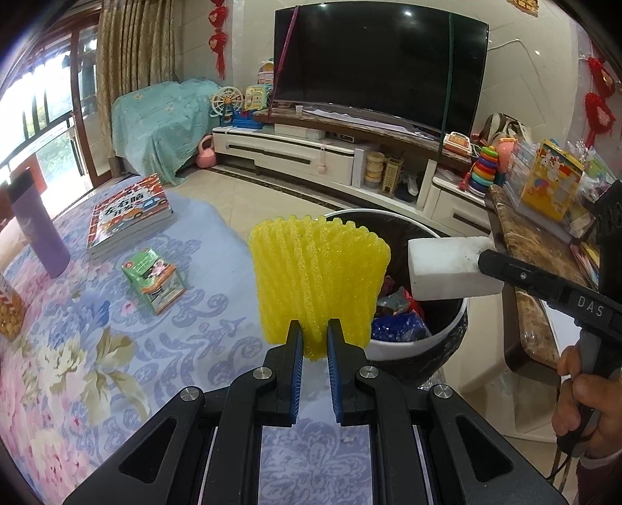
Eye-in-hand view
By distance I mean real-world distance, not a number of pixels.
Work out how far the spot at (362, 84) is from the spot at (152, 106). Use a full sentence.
The spot at (362, 84) and the spot at (152, 106) sit about 1500 millimeters from each other.
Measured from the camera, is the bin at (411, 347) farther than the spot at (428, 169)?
no
